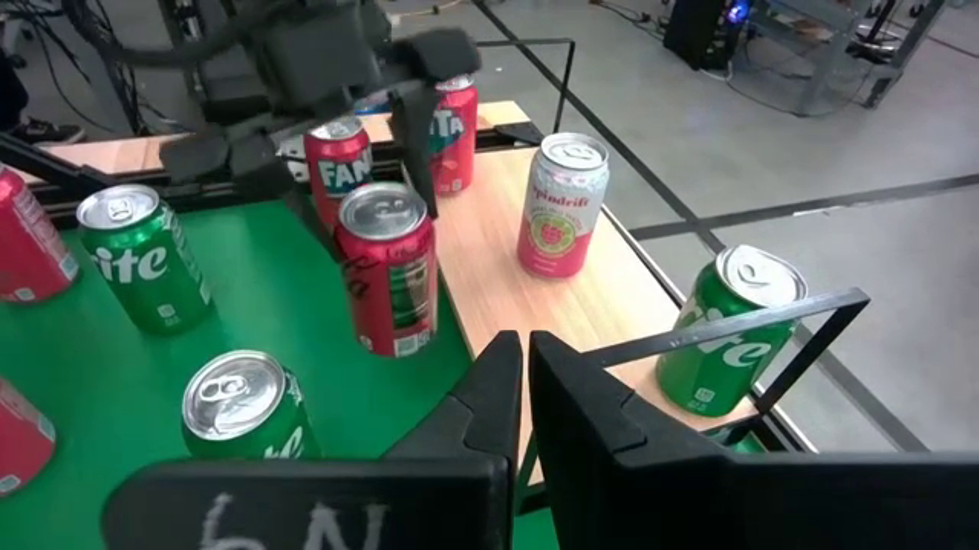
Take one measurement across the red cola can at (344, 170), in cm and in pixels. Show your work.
Physical size ≈ 6.2 cm
Edge pixels: (309, 176), (371, 166)
Apparent size = √((371 - 309)² + (176 - 166)²) = 63 px
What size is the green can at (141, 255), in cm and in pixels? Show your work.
Physical size ≈ 12.9 cm
Edge pixels: (108, 188), (179, 330)
Apparent size = √((179 - 108)² + (330 - 188)²) = 159 px
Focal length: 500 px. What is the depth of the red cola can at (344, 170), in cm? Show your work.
Depth = focal length × physical size / apparent size = 500 × 6.2 / 63 = 49.2 cm
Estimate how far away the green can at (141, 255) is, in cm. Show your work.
Depth = focal length × physical size / apparent size = 500 × 12.9 / 159 = 40.6 cm
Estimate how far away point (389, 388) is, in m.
0.420
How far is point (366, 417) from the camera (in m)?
0.399
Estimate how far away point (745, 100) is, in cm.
292.6
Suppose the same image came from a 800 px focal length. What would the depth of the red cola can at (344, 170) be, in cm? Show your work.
Depth = focal length × physical size / apparent size = 800 × 6.2 / 63 = 78.7 cm
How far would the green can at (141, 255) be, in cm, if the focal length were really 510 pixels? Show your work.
Depth = focal length × physical size / apparent size = 510 × 12.9 / 159 = 41.4 cm
